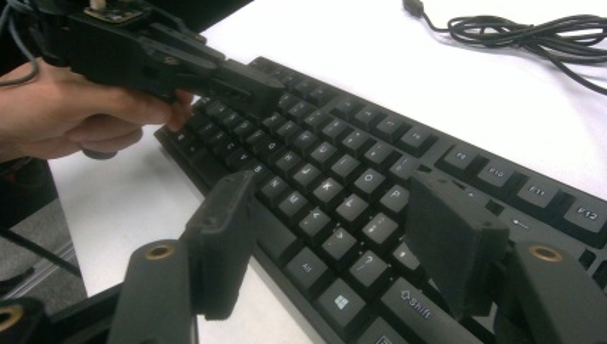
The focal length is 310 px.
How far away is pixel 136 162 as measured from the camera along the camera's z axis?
280 mm

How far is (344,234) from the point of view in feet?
0.51

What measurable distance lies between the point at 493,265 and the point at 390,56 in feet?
0.83

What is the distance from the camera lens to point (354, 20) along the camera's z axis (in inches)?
13.71

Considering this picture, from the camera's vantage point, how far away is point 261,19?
420 millimetres

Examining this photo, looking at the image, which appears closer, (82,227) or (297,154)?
(297,154)

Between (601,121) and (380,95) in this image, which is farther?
(380,95)

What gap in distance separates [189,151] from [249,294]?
0.12 meters

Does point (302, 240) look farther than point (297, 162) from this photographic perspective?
No

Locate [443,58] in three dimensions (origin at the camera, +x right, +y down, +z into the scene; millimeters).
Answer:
(119, -97, 263)

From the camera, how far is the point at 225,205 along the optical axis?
0.08 m

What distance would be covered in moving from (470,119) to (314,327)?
6.60 inches

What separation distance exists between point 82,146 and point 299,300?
19.0cm

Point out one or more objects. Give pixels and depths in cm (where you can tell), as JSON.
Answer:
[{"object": "coiled cable", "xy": [528, 33]}, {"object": "keys", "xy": [337, 165], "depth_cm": 18.6}]

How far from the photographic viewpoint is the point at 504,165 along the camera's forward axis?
0.509 ft

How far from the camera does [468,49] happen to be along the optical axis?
261 millimetres

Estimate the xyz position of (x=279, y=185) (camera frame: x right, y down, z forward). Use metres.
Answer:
(-0.014, 0.008, 0.190)

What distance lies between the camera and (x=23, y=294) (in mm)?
1054
